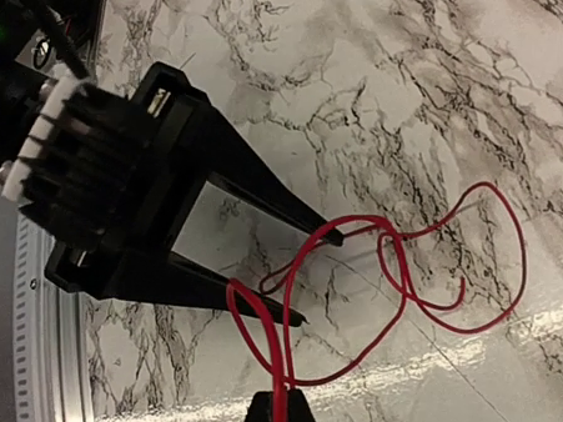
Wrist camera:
Looking at this photo, would you say the point at (561, 286) is nearer to the camera than the point at (96, 322)?
A. No
B. Yes
Answer: B. Yes
Of the point at (164, 315) and the point at (481, 136), which lies nearer to the camera?
A. the point at (164, 315)
B. the point at (481, 136)
Answer: B. the point at (481, 136)
Depth reading at the point at (428, 317)?
A. 78 millimetres
B. 49 millimetres
C. 191 millimetres
D. 122 millimetres
Answer: C. 191 millimetres
Ranking the point at (200, 216) and the point at (458, 49) by distance from the camera, which comes out farther?
A. the point at (200, 216)
B. the point at (458, 49)
Answer: A. the point at (200, 216)
